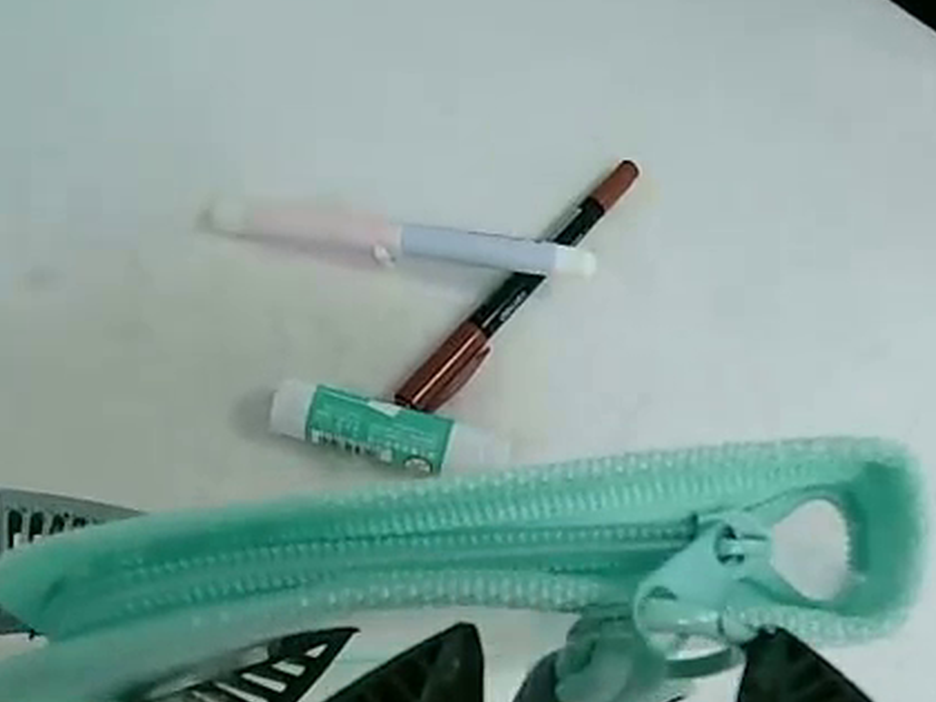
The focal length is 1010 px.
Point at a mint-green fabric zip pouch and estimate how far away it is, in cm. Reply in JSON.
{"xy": [656, 533], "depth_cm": 13.1}
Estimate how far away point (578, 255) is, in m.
0.383
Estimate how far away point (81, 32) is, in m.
0.398
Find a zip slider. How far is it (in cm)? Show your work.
Location: (687, 598)
Edge pixels: (658, 649), (768, 535)
Size in the image = sqrt((768 - 658)^2 + (649 - 535)^2) = 158 px
True size: about 2.1 cm
Depth = focal length * true size / size in the image = 1010 * 2.1 / 158 = 13.4 cm
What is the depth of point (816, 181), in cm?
41.8
